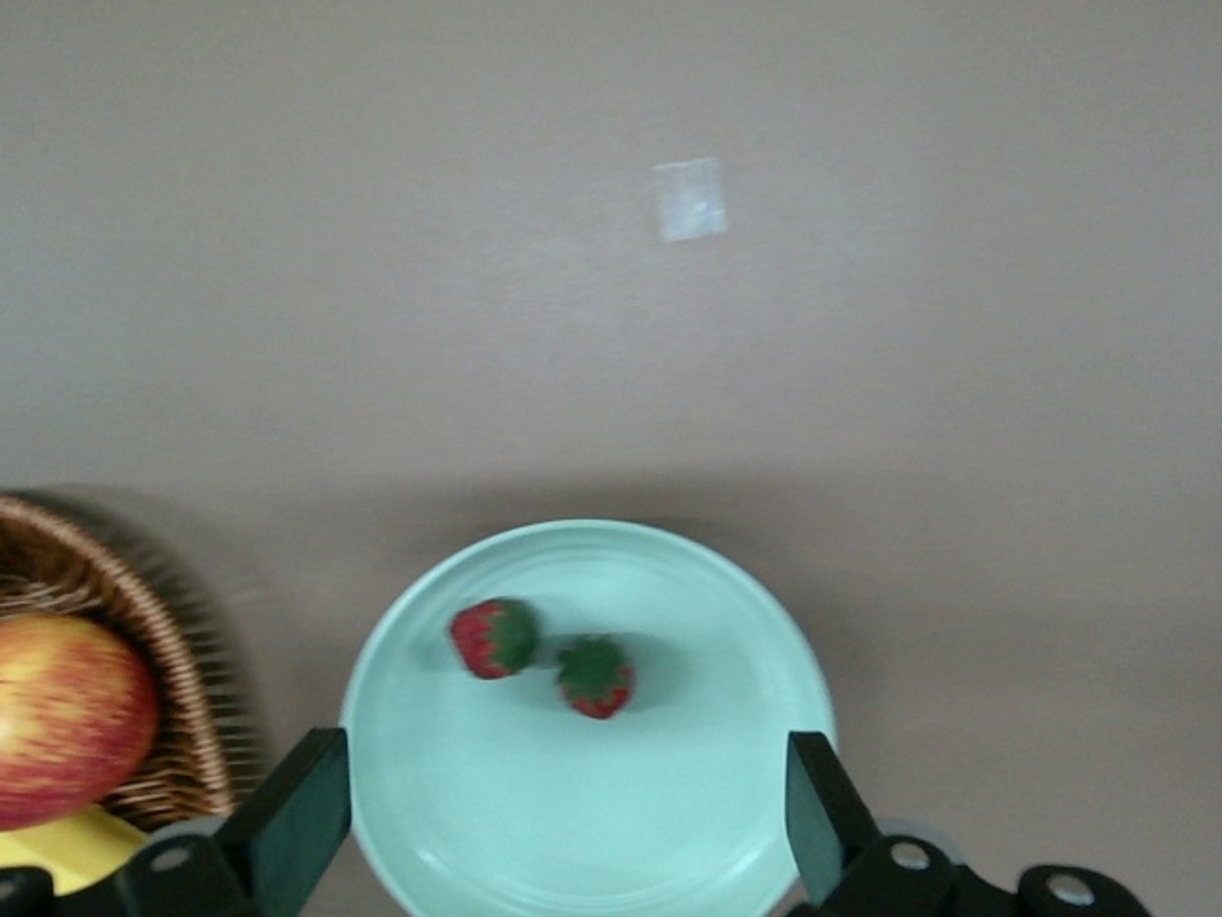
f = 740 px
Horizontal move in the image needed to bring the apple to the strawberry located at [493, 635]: right.
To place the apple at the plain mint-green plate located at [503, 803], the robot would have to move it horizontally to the right in the image.
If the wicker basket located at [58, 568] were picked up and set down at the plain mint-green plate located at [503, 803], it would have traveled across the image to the right.
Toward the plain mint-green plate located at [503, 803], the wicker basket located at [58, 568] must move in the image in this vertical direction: down.
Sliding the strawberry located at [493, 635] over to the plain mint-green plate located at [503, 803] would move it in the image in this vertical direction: down.
